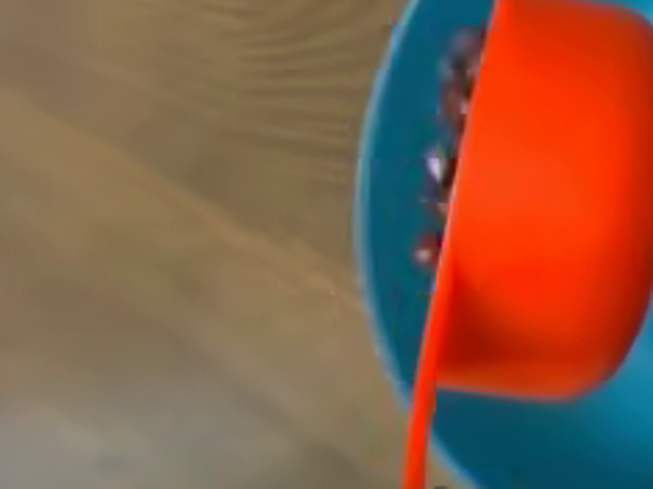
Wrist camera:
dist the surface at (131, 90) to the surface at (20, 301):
177 mm.
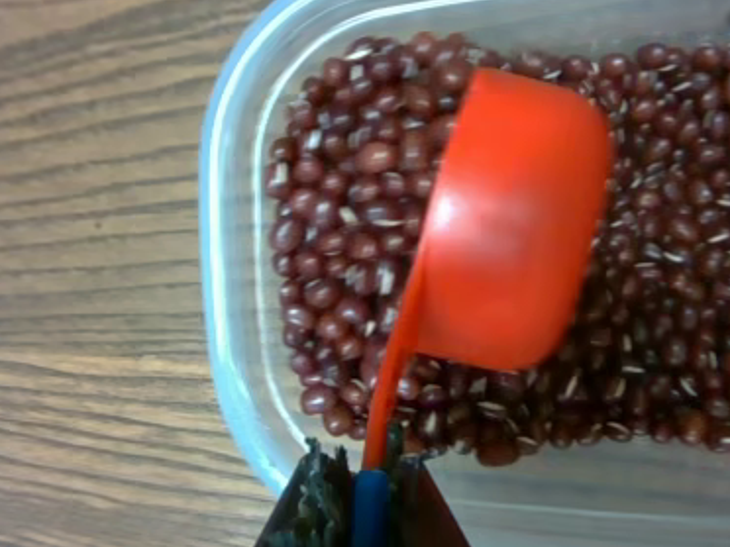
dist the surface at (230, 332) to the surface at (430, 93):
105 mm.
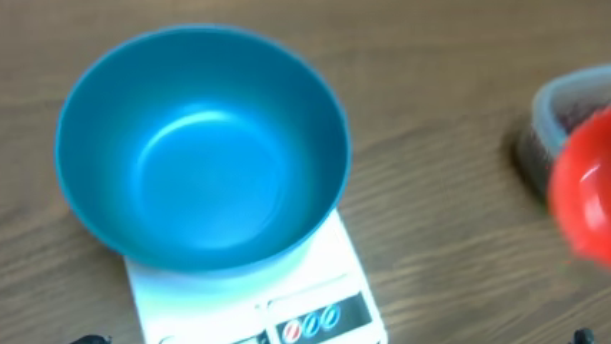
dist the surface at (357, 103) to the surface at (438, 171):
99 mm.
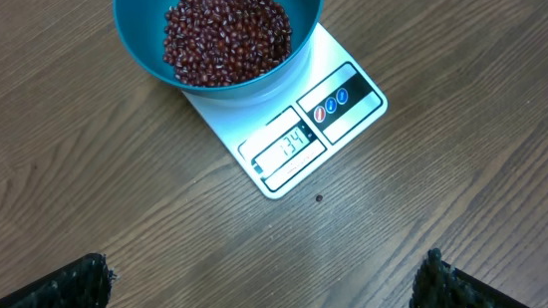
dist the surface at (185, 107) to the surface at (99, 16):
158 mm.
